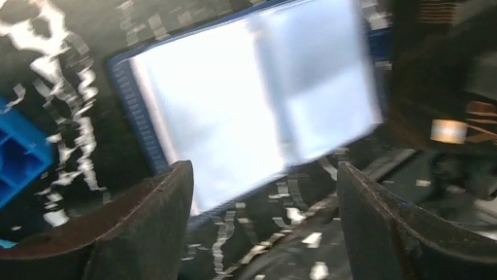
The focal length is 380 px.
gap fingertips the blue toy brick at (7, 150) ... 10 cm
